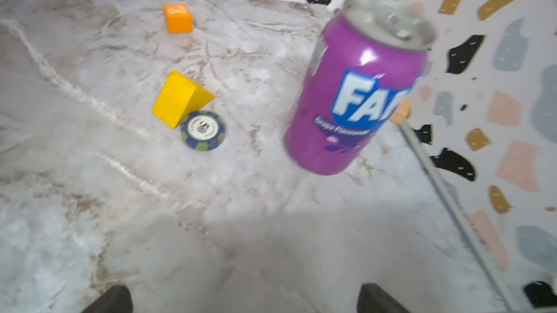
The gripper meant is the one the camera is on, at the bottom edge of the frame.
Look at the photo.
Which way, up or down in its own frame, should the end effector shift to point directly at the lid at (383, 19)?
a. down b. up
b
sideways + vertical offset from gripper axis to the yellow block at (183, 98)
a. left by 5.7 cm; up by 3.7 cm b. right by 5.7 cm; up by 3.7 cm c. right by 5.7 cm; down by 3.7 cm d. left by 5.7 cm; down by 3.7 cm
a
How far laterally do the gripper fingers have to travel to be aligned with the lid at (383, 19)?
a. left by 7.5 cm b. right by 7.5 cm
b
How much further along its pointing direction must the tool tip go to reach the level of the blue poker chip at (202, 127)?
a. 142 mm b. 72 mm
a
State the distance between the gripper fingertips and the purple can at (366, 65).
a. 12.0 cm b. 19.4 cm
a
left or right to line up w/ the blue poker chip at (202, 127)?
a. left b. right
a
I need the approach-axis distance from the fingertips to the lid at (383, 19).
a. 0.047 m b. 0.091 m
b
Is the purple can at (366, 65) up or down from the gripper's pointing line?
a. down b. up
b
